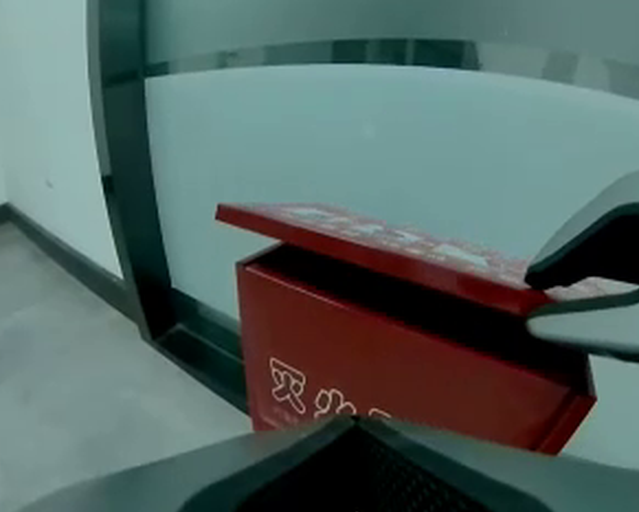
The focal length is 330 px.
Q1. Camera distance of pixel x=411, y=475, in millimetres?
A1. About 74 millimetres.

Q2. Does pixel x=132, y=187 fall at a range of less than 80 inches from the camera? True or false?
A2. True.

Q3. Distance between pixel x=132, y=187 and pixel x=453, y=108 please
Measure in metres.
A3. It comes to 0.835 metres.

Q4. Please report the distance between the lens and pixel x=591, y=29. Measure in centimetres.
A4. Maybe 25.1 centimetres.

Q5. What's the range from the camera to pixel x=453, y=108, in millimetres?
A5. That's 382 millimetres.

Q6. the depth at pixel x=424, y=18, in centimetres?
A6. Roughly 35.1 centimetres from the viewpoint.

